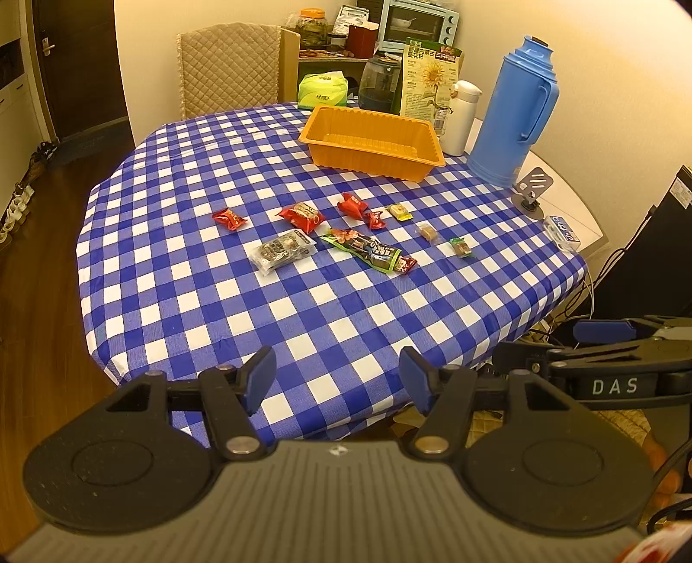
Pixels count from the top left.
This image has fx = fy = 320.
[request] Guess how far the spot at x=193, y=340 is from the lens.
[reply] I'd estimate 34.6 centimeters.
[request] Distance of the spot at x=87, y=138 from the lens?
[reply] Estimated at 210.7 centimeters.
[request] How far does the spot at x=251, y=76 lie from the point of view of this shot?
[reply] I'd say 113.6 centimeters.
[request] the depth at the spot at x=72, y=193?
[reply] It's about 165.5 centimeters away.
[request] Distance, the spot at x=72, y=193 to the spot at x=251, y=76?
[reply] It's about 162.5 centimeters.
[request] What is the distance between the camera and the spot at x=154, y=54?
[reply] It's 102.9 centimeters away.
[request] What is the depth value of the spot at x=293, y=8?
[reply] The spot at x=293, y=8 sits about 112.4 centimeters away.
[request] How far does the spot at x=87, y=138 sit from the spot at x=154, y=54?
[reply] Around 185.6 centimeters.
